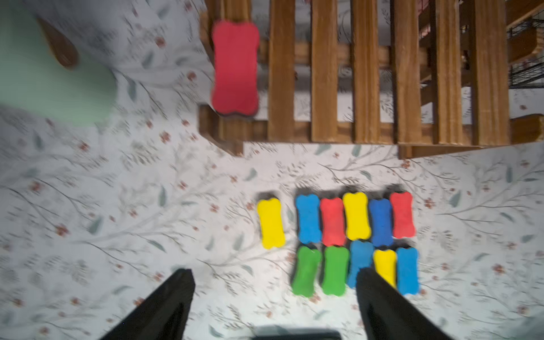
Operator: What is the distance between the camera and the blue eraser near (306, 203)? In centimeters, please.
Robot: 30.1 centimeters.
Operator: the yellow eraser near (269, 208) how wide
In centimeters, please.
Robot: 3.3 centimeters.
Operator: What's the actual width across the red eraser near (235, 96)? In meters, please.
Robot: 0.033 meters.
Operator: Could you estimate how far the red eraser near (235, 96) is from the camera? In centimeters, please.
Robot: 14.9 centimeters.
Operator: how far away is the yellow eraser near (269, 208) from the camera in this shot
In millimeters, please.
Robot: 297 millimeters.
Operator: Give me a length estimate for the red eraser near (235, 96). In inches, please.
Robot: 2.6 inches.
